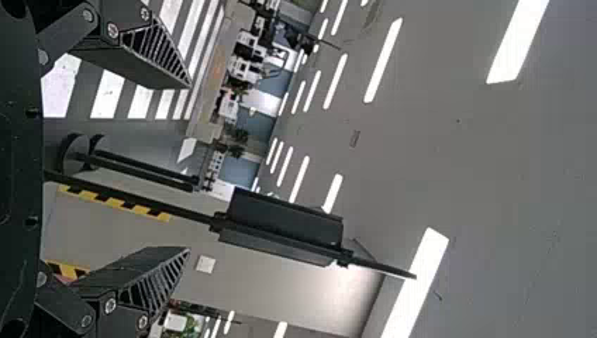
Input: Camera-to-point at (x=561, y=106) range (feet)?
Output: 5.5
Input: Report the depth value at the point at (x=247, y=218). Measure in feet.
Output: 5.6
Input: distance from camera to the point at (x=197, y=120) (feet)?
Output: 20.8
Input: Which object, the point at (x=344, y=140) or the point at (x=213, y=175), has more distance to the camera?
Output: point at (x=213, y=175)
Input: So how far away from us is the point at (x=461, y=271) in this picture (feet)?
Output: 6.4
Input: From this vantage point, how far off is the point at (x=582, y=318) (feet)?
Output: 4.2
Input: Between the point at (x=461, y=271) and the point at (x=582, y=318), what's the distance (feet)?
Output: 2.2
